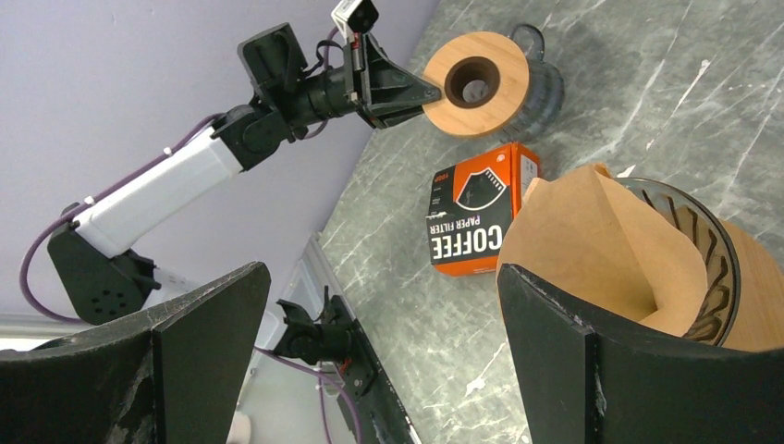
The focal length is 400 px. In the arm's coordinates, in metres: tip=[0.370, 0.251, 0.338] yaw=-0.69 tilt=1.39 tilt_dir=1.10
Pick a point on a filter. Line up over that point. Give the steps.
Filter: at (601, 250)
Going straight down, the gripper lands at: (686, 340)
Gap right in the image ≈ 0.018 m (measured parallel to the ground, though from here the point appears left of the landing spot)
Gap up in the image ≈ 0.036 m
Image right, in the arm's axes = (cos(yaw), sin(yaw)) = (cos(-0.69), sin(-0.69)) = (0.771, -0.637)
Image up, in the arm's axes = (-sin(yaw), cos(yaw)) = (0.637, 0.771)
Move = gap right * image right + gap up * image up = 0.018 * (0.771, -0.637) + 0.036 * (0.637, 0.771) = (0.037, 0.016) m
Target = tip + move = (0.370, 0.251) + (0.037, 0.016) = (0.407, 0.267) m
Length of the move = sqrt(0.037^2 + 0.016^2) = 0.040 m
Lined up already (within 0.02 m)? 0.040 >= 0.02, so no
